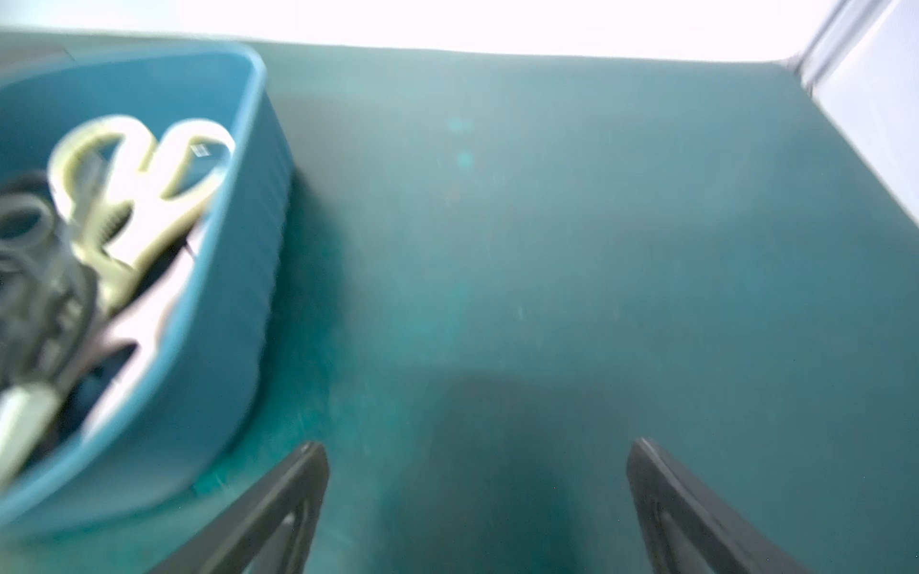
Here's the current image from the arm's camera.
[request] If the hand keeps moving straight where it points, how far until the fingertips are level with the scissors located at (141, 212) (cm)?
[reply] 11.0 cm more.
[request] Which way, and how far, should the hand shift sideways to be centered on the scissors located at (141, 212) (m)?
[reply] 0.179 m to the left to line up with the scissors located at (141, 212).
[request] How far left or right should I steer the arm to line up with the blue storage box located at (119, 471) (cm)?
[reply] Around 10.7 cm to the left.
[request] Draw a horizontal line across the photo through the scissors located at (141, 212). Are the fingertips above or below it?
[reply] The fingertips appear below the scissors located at (141, 212) in the photo.
